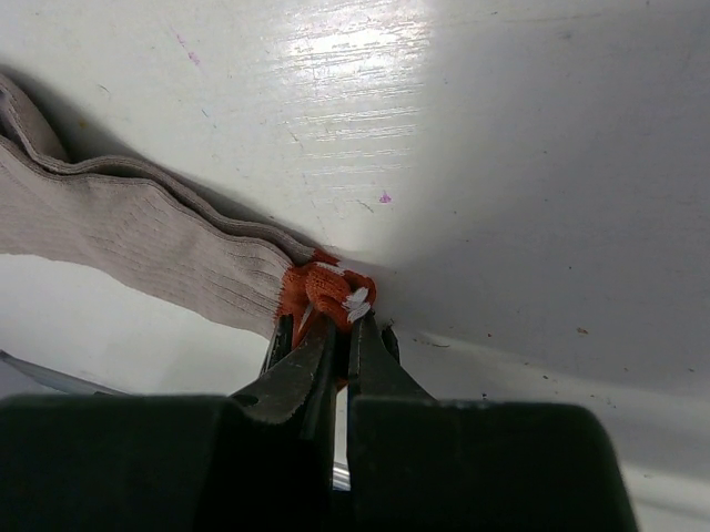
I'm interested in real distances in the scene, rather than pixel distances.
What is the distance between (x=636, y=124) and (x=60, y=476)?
0.294ft

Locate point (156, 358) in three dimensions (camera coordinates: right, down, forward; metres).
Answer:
(-0.153, 0.070, 0.321)

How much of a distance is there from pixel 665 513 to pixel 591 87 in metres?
0.22

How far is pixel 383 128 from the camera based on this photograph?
9.3 cm

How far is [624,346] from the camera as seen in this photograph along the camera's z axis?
0.394ft

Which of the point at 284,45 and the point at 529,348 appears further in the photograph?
the point at 529,348

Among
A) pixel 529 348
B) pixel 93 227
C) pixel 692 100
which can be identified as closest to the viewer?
pixel 692 100

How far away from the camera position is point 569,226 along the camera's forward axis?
0.10 m

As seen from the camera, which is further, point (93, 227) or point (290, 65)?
point (93, 227)

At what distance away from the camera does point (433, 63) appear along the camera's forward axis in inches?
3.10

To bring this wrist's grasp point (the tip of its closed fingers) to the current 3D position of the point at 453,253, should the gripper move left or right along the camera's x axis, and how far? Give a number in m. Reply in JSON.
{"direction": "right", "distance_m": 0.029}

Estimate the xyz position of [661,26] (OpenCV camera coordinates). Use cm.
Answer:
(4.3, -3.4, 6.2)

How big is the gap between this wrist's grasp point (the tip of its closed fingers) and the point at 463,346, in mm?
41

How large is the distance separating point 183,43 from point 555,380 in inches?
5.72

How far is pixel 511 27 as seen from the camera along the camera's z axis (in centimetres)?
7.0

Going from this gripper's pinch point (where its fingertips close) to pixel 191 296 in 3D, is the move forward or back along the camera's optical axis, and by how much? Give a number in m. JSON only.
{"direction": "forward", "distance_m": 0.031}

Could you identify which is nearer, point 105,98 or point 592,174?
point 592,174

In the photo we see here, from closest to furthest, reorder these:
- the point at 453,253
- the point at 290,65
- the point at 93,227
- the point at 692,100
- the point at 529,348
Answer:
the point at 692,100
the point at 290,65
the point at 453,253
the point at 529,348
the point at 93,227

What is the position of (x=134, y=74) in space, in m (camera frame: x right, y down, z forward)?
(-0.057, -0.047, 0.107)

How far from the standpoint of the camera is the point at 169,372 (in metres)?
0.34

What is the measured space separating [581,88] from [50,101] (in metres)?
0.14

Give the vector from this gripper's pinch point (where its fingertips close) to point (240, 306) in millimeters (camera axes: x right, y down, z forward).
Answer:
(-44, -1, 26)

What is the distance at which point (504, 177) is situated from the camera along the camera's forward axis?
0.09m

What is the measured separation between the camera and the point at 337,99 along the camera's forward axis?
0.09 m

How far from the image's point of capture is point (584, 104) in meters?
0.07

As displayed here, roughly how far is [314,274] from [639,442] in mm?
134

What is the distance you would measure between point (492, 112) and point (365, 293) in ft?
0.23
